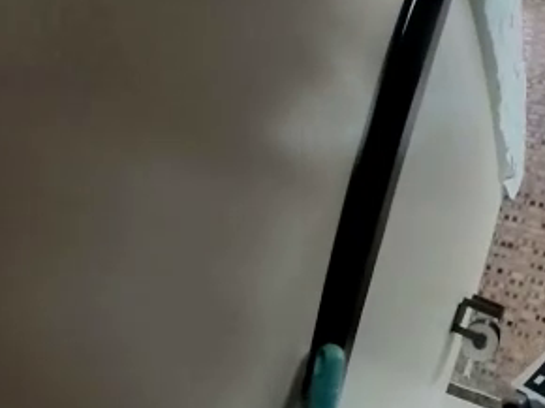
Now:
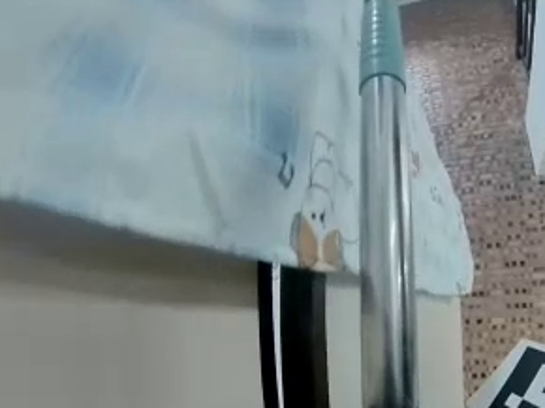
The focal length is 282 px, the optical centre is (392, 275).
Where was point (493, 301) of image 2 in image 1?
[519, 256]
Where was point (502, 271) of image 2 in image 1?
[537, 231]
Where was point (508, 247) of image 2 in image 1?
out of view
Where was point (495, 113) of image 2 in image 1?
out of view
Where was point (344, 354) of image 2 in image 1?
[453, 26]
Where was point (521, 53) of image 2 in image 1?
out of view
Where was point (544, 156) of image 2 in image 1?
out of view
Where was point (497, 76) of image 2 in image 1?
out of view
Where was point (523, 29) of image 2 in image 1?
out of view
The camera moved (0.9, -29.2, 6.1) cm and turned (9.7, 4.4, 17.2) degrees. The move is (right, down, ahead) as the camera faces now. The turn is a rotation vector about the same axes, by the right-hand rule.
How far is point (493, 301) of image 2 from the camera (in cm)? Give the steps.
Match in image 1: (519, 256)
Lens distortion: too large to triangulate
Depth by eye ≈ 241.3 cm
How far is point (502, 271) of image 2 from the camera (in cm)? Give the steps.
Match in image 1: (537, 231)
Lens distortion: too large to triangulate
Depth by eye ≈ 242.1 cm
